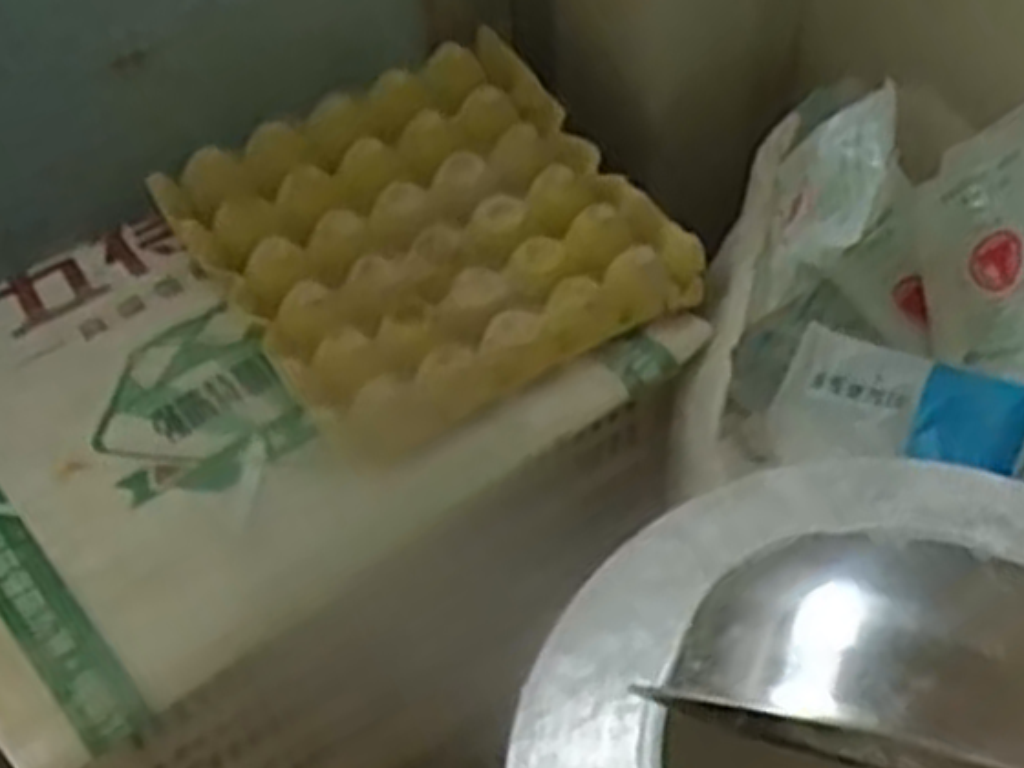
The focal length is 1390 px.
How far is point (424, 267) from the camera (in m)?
0.958
